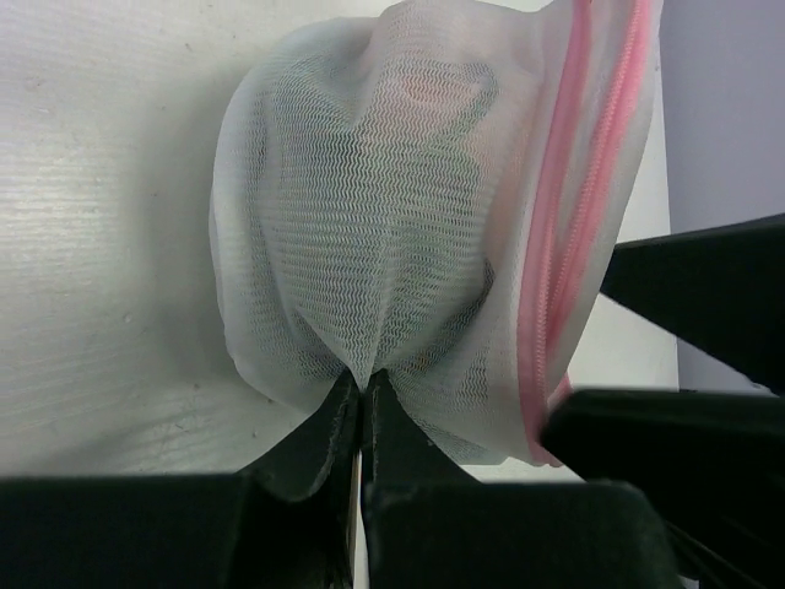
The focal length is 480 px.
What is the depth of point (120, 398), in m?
0.16
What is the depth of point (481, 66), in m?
0.12
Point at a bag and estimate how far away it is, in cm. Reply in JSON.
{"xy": [426, 162], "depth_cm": 12.1}
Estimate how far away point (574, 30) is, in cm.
11.3
